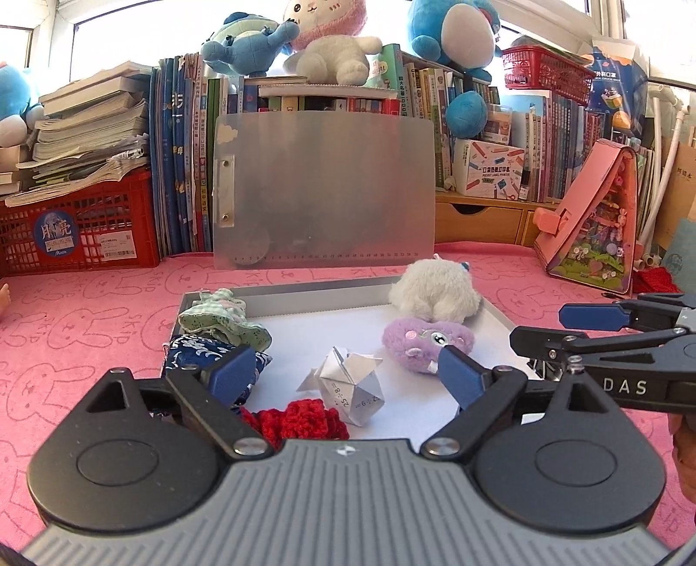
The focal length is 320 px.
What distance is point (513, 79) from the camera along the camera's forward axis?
524mm

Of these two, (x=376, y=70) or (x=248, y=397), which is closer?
(x=248, y=397)

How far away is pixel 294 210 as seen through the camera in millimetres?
429

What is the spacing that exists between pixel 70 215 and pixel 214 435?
49.2 centimetres

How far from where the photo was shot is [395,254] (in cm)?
45.9

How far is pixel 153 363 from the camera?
0.244 m

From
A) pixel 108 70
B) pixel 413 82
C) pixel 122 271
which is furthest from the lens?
pixel 413 82

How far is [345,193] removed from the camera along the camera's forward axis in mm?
439

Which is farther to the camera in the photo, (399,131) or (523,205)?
(523,205)

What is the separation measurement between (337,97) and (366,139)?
0.082 meters

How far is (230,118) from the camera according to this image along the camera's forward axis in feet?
1.276

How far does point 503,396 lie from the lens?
0.078 m

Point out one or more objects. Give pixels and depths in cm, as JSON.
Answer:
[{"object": "white plush", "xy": [435, 288], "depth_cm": 31.6}, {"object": "folded paper", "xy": [353, 388], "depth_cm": 19.7}, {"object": "purple plush", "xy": [429, 342], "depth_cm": 24.8}]

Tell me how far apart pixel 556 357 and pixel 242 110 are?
17.81 inches

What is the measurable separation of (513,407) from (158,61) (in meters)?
0.504

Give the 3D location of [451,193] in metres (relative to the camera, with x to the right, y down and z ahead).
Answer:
(0.174, -0.135, 0.516)

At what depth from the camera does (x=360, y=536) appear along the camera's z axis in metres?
0.038

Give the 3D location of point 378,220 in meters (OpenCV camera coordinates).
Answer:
(0.042, -0.076, 0.451)
